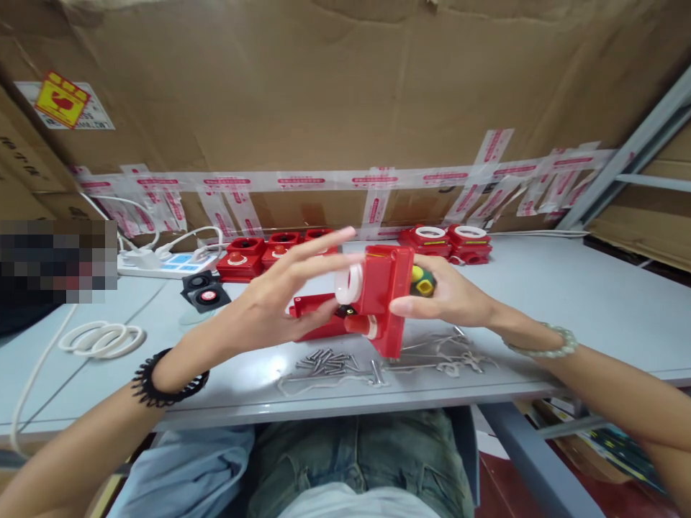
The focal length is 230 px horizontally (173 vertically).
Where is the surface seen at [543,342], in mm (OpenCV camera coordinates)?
(161, 90, 200)

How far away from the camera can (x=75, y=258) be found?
37.8 centimetres

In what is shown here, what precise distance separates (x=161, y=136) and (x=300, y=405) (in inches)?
20.65

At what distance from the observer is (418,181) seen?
0.430 metres

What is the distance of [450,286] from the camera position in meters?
0.194

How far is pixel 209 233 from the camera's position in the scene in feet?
1.596

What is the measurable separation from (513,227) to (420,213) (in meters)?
0.288

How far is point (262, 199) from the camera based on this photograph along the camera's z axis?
42.6 centimetres

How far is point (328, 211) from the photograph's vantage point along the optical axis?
18.45 inches

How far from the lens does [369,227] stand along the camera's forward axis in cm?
52.9

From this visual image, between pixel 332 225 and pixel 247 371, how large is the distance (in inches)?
14.82

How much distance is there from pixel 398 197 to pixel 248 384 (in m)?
0.454

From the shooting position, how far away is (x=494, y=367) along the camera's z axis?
26.7 cm

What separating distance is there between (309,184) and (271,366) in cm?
37.5

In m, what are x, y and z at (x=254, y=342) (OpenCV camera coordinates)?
(-0.068, 0.082, 0.165)

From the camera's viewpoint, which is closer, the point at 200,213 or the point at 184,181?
the point at 184,181

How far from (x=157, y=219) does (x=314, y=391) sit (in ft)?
1.699

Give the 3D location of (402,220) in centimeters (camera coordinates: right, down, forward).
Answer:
(12.8, -11.6, 52.6)

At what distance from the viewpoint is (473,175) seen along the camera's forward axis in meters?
0.439
